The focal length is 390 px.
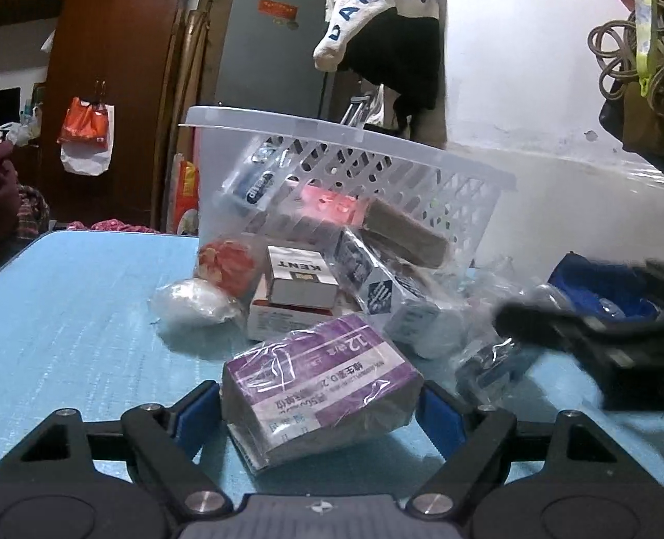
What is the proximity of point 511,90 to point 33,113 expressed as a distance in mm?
2672

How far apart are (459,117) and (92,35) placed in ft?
6.874

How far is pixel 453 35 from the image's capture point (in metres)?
1.211

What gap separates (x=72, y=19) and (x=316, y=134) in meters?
2.496

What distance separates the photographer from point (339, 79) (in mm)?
2589

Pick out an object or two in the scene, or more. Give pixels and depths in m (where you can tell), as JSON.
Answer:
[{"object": "white wrapped ball", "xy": [193, 303], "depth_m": 0.197}, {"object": "brown bar", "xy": [408, 233], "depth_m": 0.234}, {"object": "white Kent box", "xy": [299, 274], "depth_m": 0.212}, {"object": "blue table", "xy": [59, 326], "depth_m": 0.183}, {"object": "purple box", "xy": [323, 388], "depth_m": 0.126}, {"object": "clear plastic basket", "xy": [369, 176]}]

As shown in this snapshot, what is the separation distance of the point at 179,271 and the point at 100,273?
0.065m

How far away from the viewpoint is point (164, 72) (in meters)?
1.917

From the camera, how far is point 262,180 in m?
0.249

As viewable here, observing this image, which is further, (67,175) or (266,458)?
(67,175)

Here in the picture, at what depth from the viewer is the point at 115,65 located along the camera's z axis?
178.8 cm

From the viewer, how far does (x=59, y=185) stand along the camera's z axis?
189.0 centimetres

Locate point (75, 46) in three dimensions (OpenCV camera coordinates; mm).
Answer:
(-1498, -1381, 1639)

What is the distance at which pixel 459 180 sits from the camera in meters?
0.290

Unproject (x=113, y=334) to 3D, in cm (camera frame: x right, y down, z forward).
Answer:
(-12.3, 3.5, 19.1)

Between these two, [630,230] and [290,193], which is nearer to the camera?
[290,193]

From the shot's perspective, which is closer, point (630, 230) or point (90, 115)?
point (630, 230)

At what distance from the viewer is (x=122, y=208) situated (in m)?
2.094
